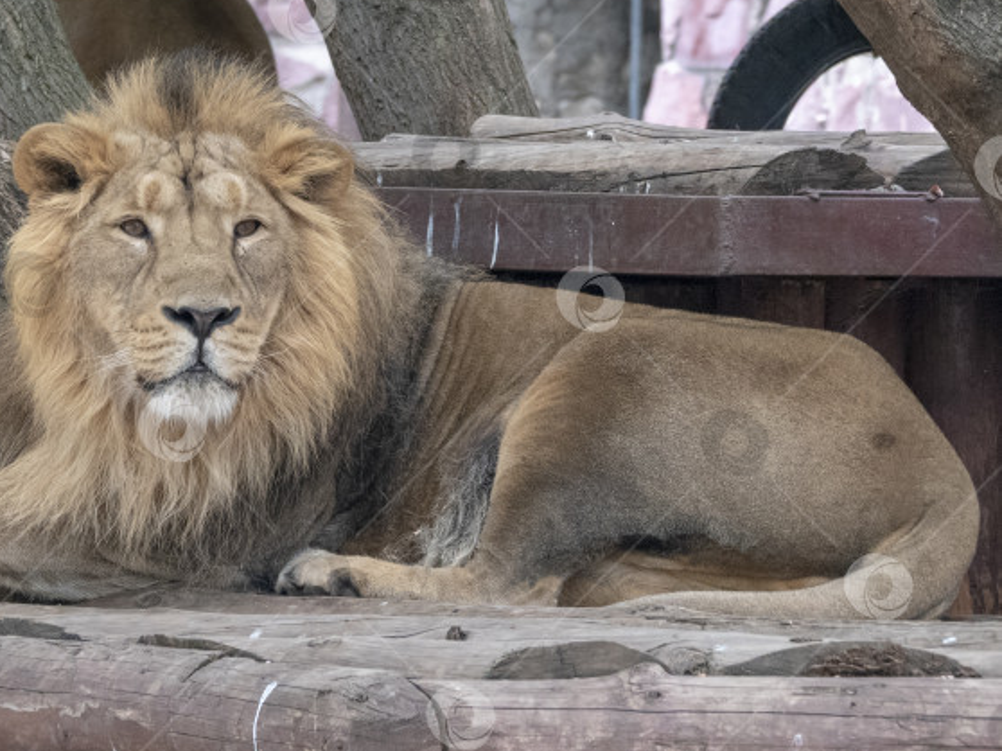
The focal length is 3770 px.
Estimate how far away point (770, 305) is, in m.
8.43
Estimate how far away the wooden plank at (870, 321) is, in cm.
844.5
